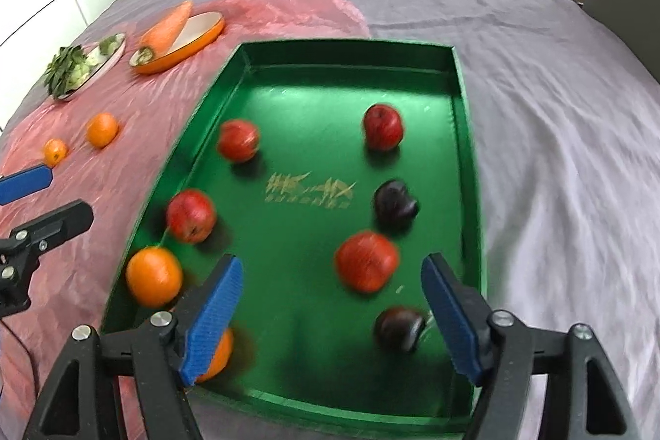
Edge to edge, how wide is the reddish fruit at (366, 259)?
3.1 cm

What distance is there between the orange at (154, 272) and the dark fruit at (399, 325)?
14.3 cm

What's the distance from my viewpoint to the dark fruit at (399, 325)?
13.4 cm

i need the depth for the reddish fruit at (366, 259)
15.0 cm

